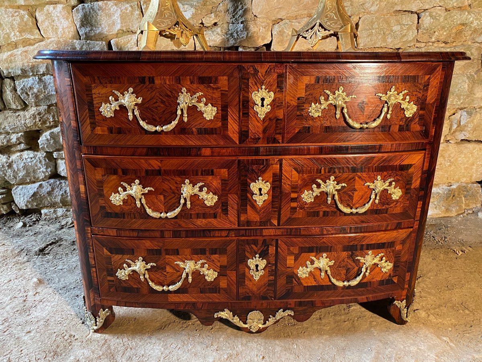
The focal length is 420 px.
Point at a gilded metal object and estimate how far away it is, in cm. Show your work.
Position in the image: (134, 109)
Edge pixels: (99, 108), (216, 110)
Span in the image = √((216 - 99)² + (110 - 108)²) = 117 px
Actual span ≈ 31.3 cm
Distance from the camera = focal length · actual span / span in the image = 420 · 31.3 / 117 = 112.4 cm
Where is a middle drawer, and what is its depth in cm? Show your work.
Position in the image: (252, 192)
Edge pixels: (88, 194), (418, 187)
Span in the image = √((418 - 88)² + (194 - 187)²) = 330 px
Actual span ≈ 94.9 cm
Distance from the camera = focal length · actual span / span in the image = 420 · 94.9 / 330 = 120.8 cm
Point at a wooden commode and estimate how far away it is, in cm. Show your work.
Position in the image: (250, 177)
Edge pixels: (70, 186), (432, 171)
Span in the image = √((432 - 70)² + (186 - 171)²) = 362 px
Actual span ≈ 103.0 cm
Distance from the camera = focal length · actual span / span in the image = 420 · 103.0 / 362 = 119.5 cm
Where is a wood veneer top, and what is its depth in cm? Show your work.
Position in the image: (246, 57)
Edge pixels: (33, 57), (469, 57)
Span in the image = 469 - 33 = 436 px
Actual span ≈ 112.0 cm
Distance from the camera = focal length · actual span / span in the image = 420 · 112.0 / 436 = 107.9 cm
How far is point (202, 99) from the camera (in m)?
1.118
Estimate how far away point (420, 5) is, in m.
1.749
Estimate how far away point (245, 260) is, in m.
1.265
